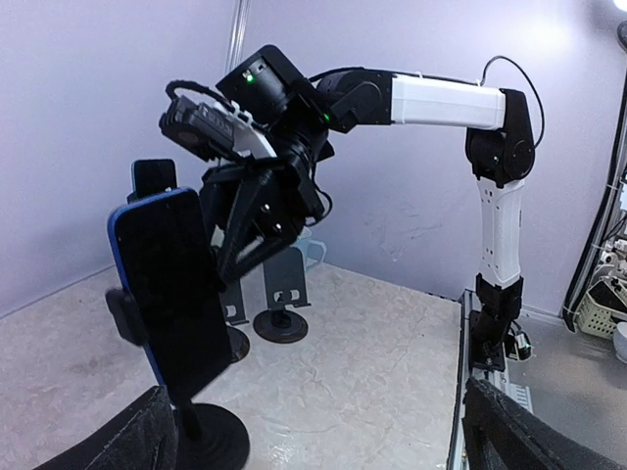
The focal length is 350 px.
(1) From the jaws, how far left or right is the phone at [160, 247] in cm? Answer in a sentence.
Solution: Compared with the fingertips, the phone at [160, 247] sits off to the side by 9.4 cm left.
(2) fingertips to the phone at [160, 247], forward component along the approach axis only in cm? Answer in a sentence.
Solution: To be level with the phone at [160, 247], the gripper must still advance 11.1 cm.
